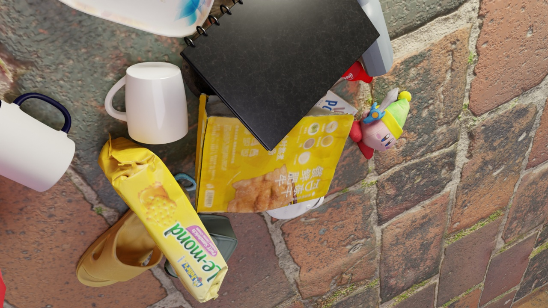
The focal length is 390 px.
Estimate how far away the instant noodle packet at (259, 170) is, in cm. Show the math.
Opposite edges: (196, 144), (344, 144)
Physical size ~ 22.0 cm
Size in the image = 344 - 196 = 148 px
Depth = focal length * physical size / size in the image = 390 * 22.0 / 148 = 58.0 cm
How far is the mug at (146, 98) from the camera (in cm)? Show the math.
Opposite edges: (104, 102), (186, 102)
Physical size ~ 11.1 cm
Size in the image = 186 - 104 = 82 px
Depth = focal length * physical size / size in the image = 390 * 11.1 / 82 = 52.8 cm
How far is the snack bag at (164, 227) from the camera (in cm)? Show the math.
Opposite edges: (109, 135), (219, 288)
Physical size ~ 26.4 cm
Size in the image = sqrt((219 - 109)**2 + (288 - 135)**2) = 188 px
Depth = focal length * physical size / size in the image = 390 * 26.4 / 188 = 54.8 cm
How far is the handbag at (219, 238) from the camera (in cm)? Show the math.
Opposite edges: (220, 215), (176, 278)
Physical size ~ 14.7 cm
Size in the image = sqrt((220 - 176)**2 + (278 - 215)**2) = 77 px
Depth = focal length * physical size / size in the image = 390 * 14.7 / 77 = 74.5 cm
